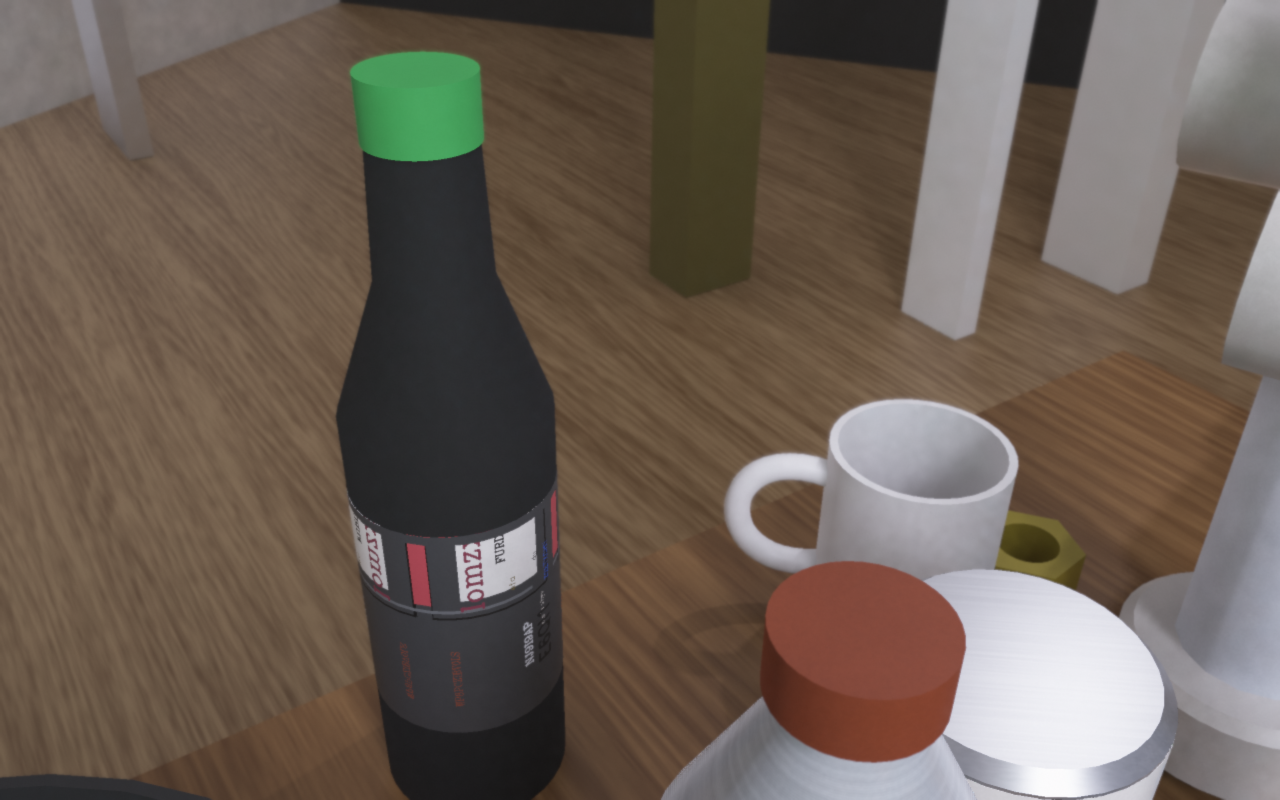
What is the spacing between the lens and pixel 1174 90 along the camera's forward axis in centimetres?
184.6

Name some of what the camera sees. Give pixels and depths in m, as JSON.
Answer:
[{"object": "mug", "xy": [883, 517], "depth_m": 0.392}]

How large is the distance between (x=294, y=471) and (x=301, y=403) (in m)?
0.177

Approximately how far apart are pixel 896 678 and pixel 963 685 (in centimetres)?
11.4

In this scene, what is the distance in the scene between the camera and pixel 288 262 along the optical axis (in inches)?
83.18

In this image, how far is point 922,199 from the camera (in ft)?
6.081

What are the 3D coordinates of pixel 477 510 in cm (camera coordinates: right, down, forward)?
(-4.3, 2.9, 30.1)

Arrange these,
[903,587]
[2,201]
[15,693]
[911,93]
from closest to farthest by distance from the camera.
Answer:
[903,587] → [15,693] → [2,201] → [911,93]

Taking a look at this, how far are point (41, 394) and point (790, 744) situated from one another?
1795 millimetres

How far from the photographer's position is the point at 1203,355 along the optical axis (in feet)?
6.098

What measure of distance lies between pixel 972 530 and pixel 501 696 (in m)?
0.170

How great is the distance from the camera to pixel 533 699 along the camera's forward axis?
0.349 meters

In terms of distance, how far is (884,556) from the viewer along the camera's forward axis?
400 millimetres

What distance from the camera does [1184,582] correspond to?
0.412 m

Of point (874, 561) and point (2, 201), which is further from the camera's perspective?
point (2, 201)

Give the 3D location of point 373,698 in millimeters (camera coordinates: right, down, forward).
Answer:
(-95, 107, 407)

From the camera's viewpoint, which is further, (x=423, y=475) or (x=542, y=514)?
(x=542, y=514)

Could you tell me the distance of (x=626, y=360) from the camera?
1.822 m
